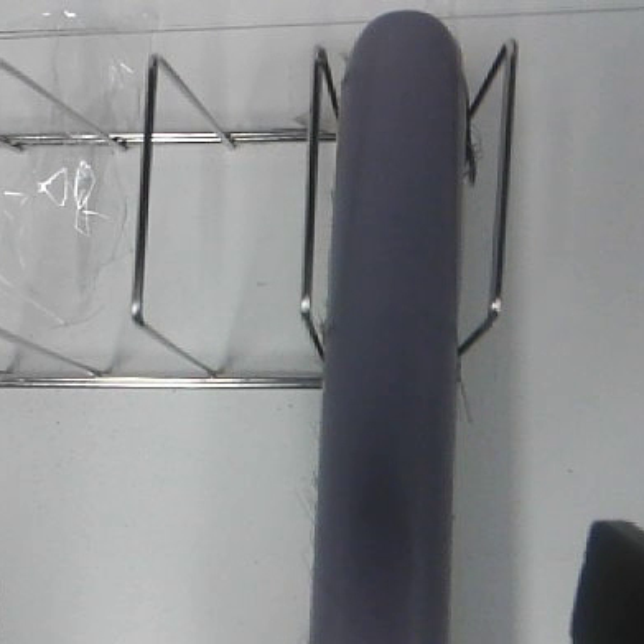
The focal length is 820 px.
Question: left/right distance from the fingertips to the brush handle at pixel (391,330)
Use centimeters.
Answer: Right: 2.3 cm.

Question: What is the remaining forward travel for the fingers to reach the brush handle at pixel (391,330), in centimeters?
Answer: 5.5 cm.

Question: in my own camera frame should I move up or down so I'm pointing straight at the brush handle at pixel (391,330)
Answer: Up.

